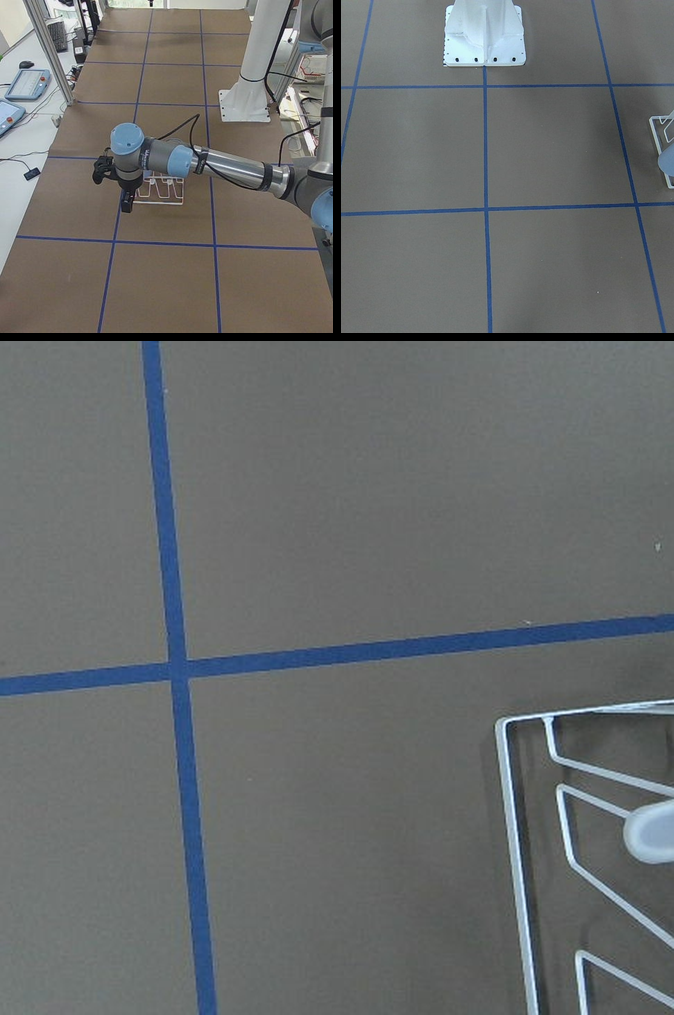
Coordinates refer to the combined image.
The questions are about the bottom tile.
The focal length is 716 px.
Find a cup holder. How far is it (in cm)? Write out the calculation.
Location: (641, 835)
Edges: (659, 802), (667, 863)
Apparent size = √((667 − 659)² + (863 − 802)²) = 62 px
Actual size ≈ 2.0 cm
Distance = focal length × actual size ÷ apparent size = 716 × 2.0 ÷ 62 = 23.1 cm
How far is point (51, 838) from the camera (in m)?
0.396
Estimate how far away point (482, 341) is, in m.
0.415
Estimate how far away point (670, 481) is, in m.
0.410
